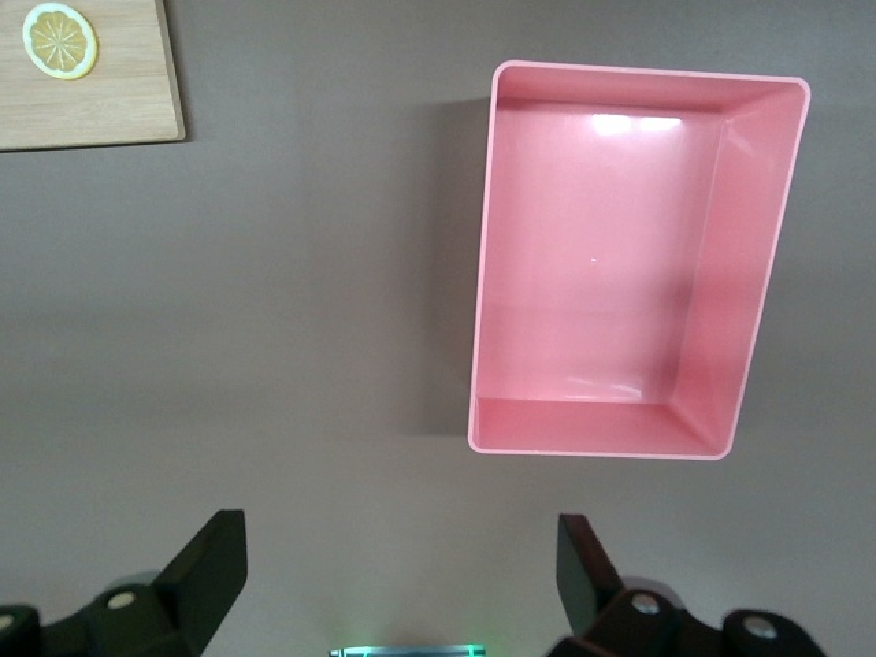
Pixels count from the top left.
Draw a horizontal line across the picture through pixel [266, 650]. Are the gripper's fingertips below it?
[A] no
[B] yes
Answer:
[A] no
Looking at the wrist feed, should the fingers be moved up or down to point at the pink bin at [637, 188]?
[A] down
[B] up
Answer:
[B] up
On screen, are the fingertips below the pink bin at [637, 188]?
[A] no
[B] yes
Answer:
[B] yes
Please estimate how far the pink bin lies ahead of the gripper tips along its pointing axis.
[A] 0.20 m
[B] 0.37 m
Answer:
[B] 0.37 m
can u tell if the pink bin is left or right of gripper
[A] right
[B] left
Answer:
[A] right
